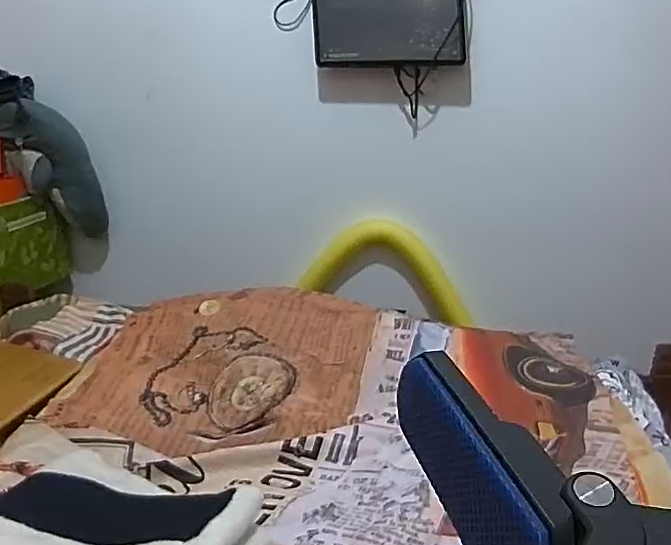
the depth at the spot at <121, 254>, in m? 1.898m
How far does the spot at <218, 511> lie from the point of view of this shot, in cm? 44.0cm
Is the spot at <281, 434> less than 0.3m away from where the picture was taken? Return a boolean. false
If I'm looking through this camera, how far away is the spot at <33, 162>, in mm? 1629mm
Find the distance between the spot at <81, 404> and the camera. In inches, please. 30.8in
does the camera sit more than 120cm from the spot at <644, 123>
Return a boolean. true
